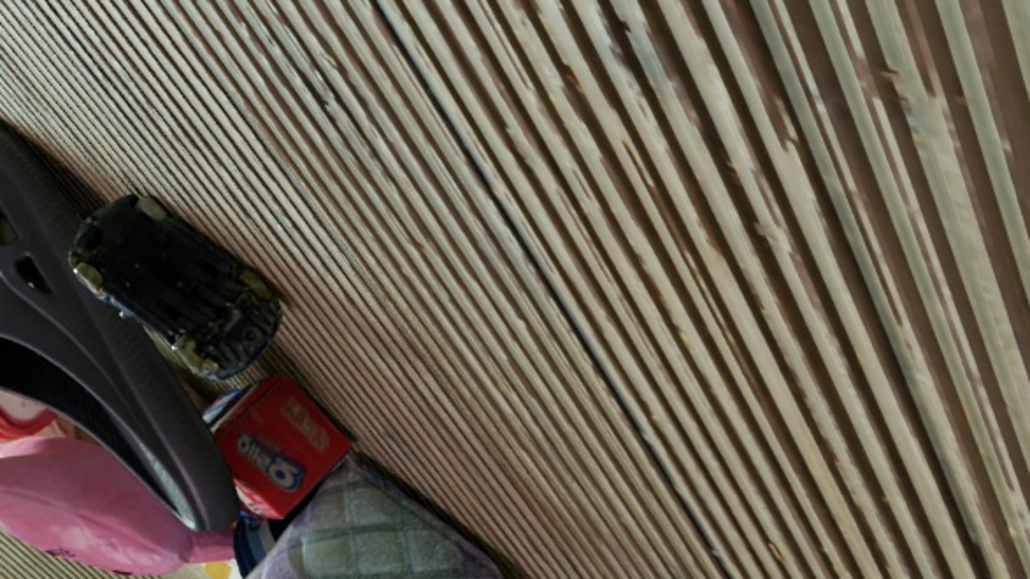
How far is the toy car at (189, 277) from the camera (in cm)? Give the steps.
Opposite edges: (87, 217), (266, 350)
True span: about 9.7 cm
Apparent span = sqrt((266 - 87)^2 + (350 - 217)^2) = 223 px
Focal length: about 1610 px
Distance = focal length * true span / apparent span = 1610 * 9.7 / 223 = 70.0 cm
